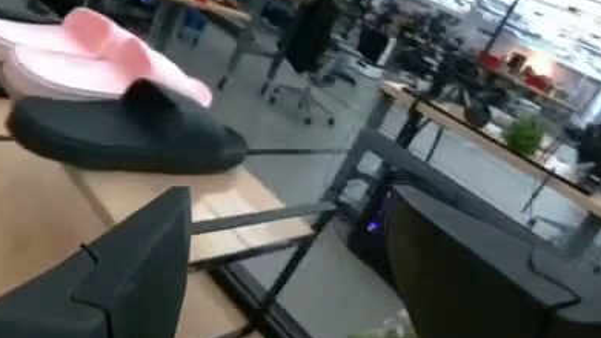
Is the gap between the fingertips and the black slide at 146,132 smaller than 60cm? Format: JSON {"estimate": true}
